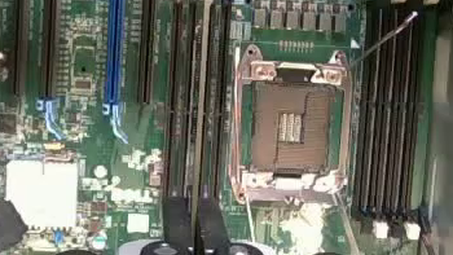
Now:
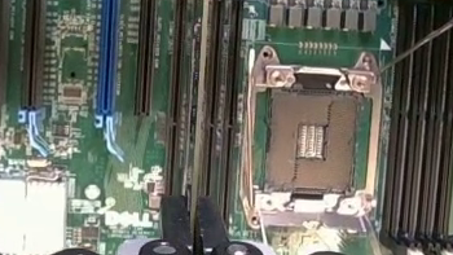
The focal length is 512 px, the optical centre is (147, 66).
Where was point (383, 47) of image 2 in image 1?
[353, 45]
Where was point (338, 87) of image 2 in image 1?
[314, 80]
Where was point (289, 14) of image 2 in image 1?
[271, 17]
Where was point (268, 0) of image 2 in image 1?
[253, 5]
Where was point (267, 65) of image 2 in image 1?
[252, 61]
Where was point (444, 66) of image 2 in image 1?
[406, 62]
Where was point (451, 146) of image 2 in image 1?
[412, 132]
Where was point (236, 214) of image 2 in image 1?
[225, 191]
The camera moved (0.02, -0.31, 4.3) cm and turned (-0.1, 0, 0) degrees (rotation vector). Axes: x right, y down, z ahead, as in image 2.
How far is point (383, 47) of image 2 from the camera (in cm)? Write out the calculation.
Same point in image 1: (353, 45)
Lens distortion: small
With the camera's turn undone = (353, 45) rotated by (0.1, 0, 0) degrees = (353, 44)
Disparity in x = 353 - 383 = -30 px
Pixels from centre = 353 - 147 = 206 px
Depth = (focal length × move right - pixels from centre × move ahead) / disparity = (512 × 0.02 - 206 × 4.3) / (-30) = (10.24 - 885.8) / (-30) = -875.56 / (-30) = 29.2 cm
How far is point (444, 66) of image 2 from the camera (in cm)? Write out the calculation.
Same point in image 1: (406, 62)
Lens distortion: small
With the camera's turn undone = (406, 62) rotated by (0.1, 0, 0) degrees = (406, 61)
Disparity in x = 406 - 444 = -38 px
Pixels from centre = 406 - 147 = 259 px
Depth = (focal length × move right - pixels from centre × move ahead) / disparity = (512 × 0.02 - 259 × 4.3) / (-38) = (10.24 - 1113.7) / (-38) = -1103.46 / (-38) = 29.0 cm
